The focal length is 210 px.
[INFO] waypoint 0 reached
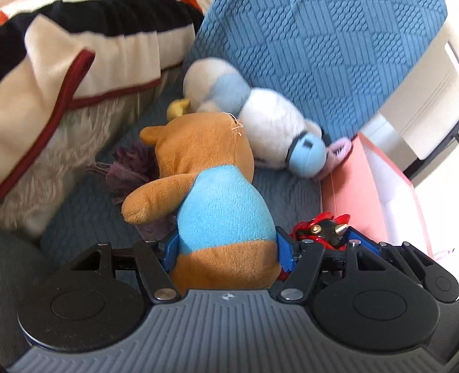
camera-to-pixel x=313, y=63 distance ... 0.32 metres
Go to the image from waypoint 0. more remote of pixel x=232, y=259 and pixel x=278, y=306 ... pixel x=232, y=259
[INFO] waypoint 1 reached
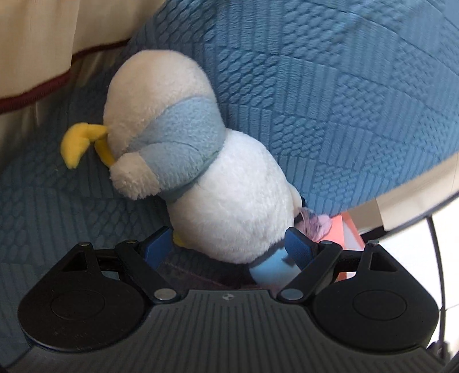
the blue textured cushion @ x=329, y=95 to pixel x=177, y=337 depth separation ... 0.15 metres
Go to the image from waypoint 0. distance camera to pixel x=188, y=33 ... 0.33 metres
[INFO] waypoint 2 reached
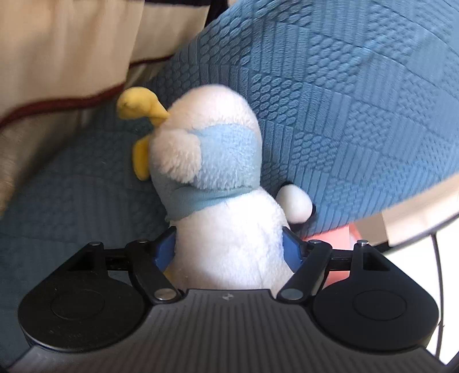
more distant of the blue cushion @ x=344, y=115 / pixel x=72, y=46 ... the blue cushion @ x=344, y=115
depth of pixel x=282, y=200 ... 0.31 metres
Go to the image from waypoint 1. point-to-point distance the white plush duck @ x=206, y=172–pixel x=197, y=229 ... 0.05 metres
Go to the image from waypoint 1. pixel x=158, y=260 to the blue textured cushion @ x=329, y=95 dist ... 0.22 metres
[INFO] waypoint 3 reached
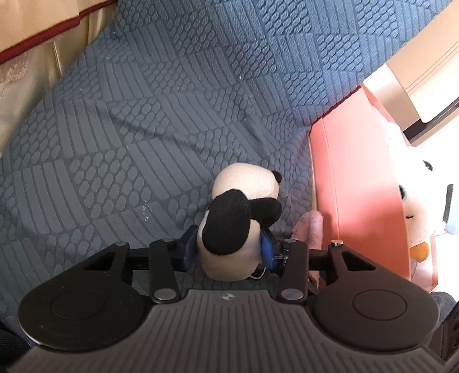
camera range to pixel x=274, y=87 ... 0.29 metres
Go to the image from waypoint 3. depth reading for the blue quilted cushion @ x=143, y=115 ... 0.21 metres
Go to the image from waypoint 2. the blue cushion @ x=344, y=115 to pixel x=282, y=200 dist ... 0.15 metres
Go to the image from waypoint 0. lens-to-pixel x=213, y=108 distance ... 0.30 metres
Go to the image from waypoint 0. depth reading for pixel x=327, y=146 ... 0.41 metres
